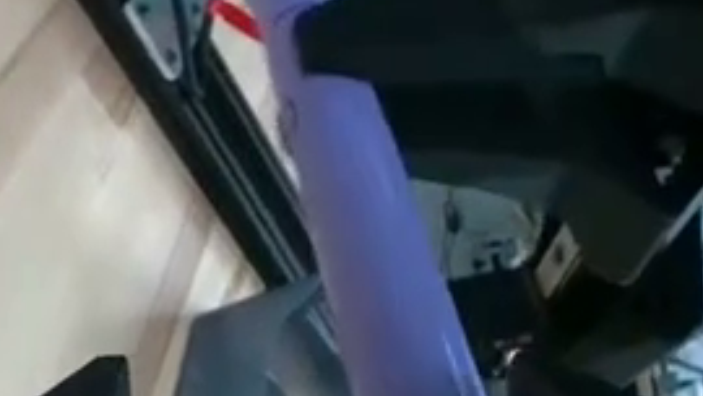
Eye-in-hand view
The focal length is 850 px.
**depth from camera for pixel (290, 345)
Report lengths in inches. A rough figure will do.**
The camera is 21 in from pixel (290, 345).

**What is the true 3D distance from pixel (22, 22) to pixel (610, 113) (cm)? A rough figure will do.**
Just about 31 cm.

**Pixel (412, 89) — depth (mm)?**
I'd say 167 mm.

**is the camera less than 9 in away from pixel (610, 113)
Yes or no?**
Yes.

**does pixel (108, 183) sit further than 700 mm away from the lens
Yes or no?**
No.

